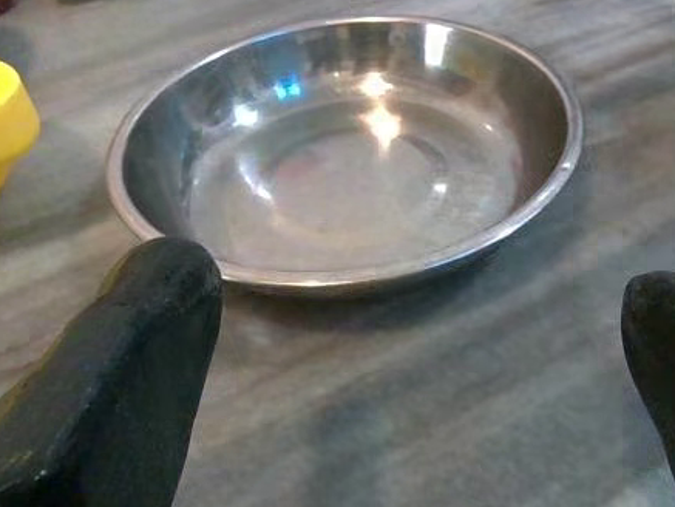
What's the distance from my viewpoint to the spot at (379,108), in cm? -> 24.6 cm or so.
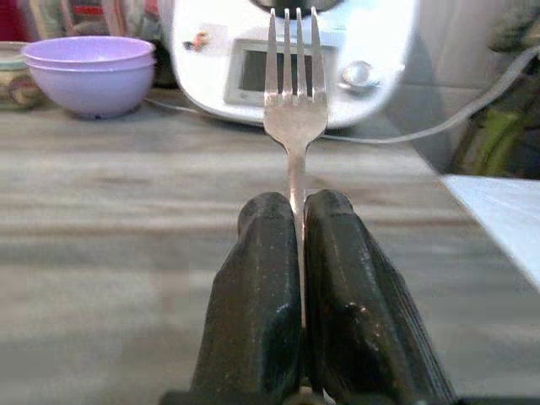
What's the distance from my viewpoint to the spot at (344,219), in cm? -> 7.4 cm or so.
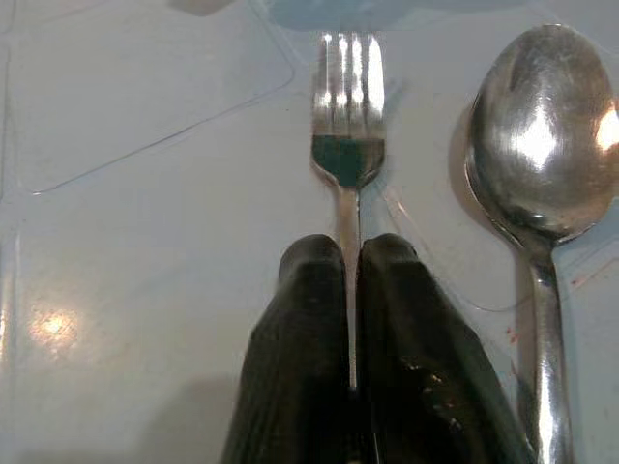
What's the distance from my viewpoint to the spot at (295,136), in cm? -> 12.9 cm or so.
